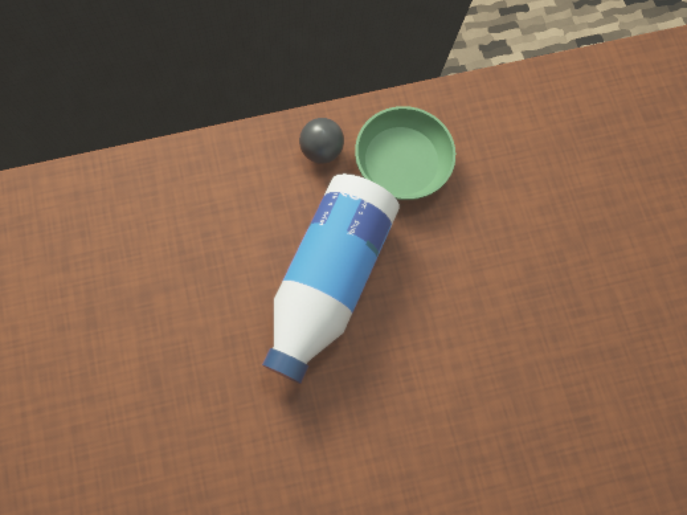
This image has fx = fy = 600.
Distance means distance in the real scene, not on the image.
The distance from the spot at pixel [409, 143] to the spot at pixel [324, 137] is 8 cm.
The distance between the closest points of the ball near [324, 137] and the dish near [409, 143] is 1 cm.
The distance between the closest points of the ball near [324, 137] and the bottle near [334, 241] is 2 cm.
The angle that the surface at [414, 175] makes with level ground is 0 degrees.
